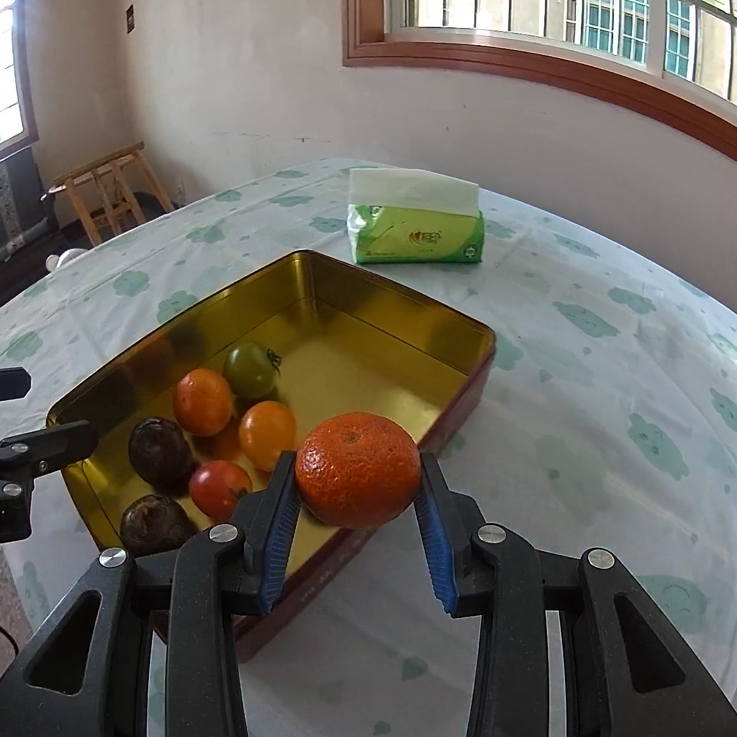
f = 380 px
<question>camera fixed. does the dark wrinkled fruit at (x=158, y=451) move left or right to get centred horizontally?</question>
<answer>right</answer>
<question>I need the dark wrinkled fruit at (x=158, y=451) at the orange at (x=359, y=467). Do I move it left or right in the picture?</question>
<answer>right</answer>
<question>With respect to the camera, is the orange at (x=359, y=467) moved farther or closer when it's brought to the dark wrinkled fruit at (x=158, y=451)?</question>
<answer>farther</answer>
